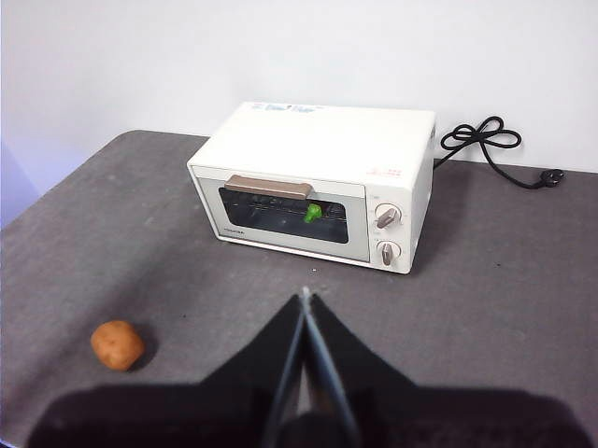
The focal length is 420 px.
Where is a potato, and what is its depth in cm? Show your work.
Position in the image: (117, 345)
Edge pixels: (99, 326), (134, 361)
Span in the image = sqrt((134 - 99)**2 + (361 - 326)**2) = 49 px
Actual span ~ 7.8 cm
Distance = focal length * actual span / span in the image = 420 * 7.8 / 49 = 66.9 cm
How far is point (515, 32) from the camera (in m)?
0.718
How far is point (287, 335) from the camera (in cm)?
9.9
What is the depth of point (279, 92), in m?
0.967
